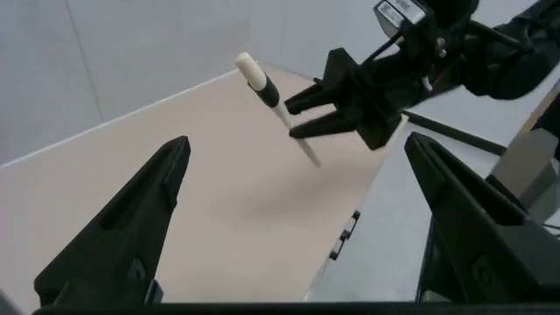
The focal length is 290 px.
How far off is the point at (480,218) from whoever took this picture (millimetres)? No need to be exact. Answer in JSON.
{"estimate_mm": 81}

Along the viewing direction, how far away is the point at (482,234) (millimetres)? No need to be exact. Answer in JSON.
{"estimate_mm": 80}

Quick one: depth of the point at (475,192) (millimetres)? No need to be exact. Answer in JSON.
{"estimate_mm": 91}

